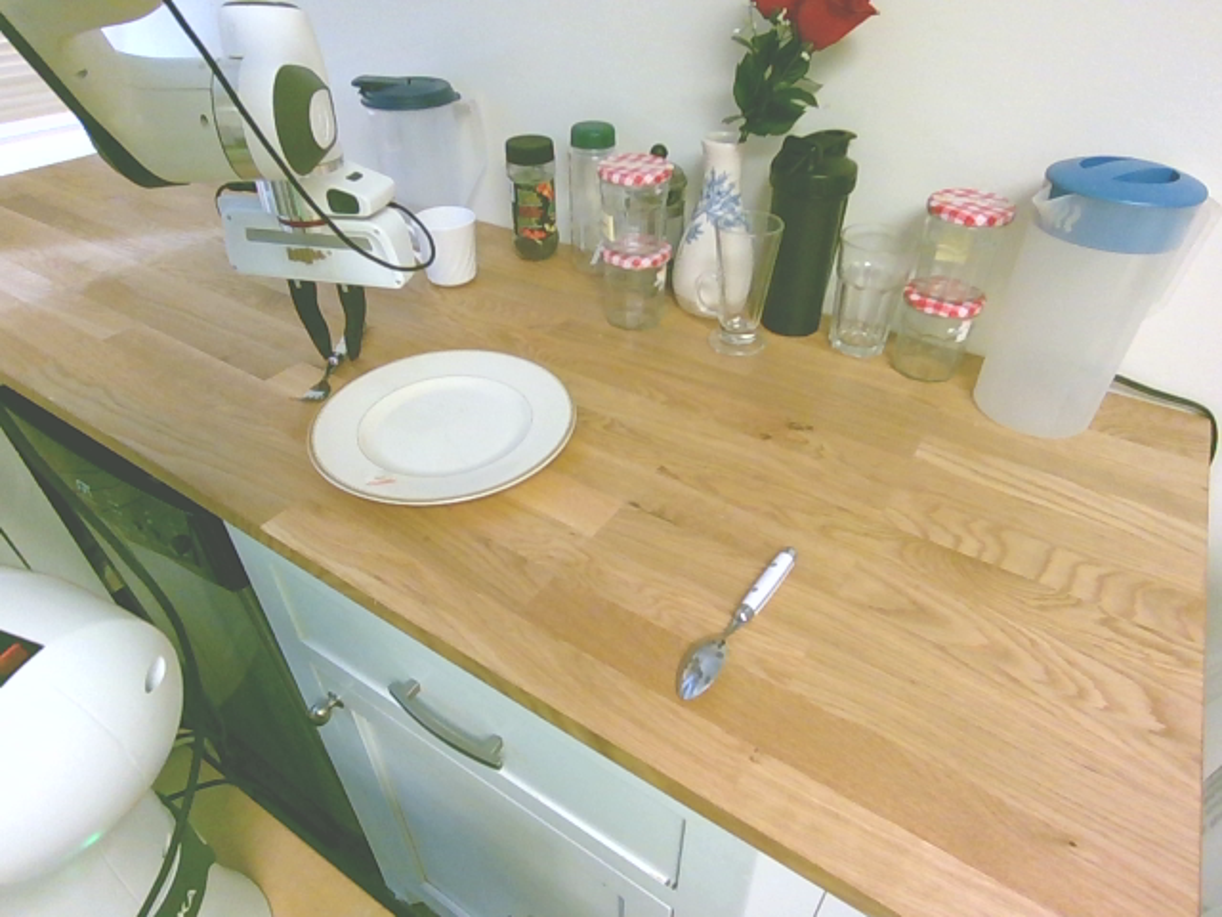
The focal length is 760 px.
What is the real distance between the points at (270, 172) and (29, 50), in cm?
17.1
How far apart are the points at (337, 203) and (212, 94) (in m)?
0.148
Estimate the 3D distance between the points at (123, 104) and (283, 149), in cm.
11.5
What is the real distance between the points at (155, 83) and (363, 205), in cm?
18.4
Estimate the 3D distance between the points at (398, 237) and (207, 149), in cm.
19.0
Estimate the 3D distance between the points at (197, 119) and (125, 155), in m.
0.069
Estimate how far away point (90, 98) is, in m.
0.544
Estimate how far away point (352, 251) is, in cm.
76.5
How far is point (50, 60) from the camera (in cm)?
49.8
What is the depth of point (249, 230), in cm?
78.0
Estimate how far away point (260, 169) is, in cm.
62.4
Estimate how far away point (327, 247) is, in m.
0.769
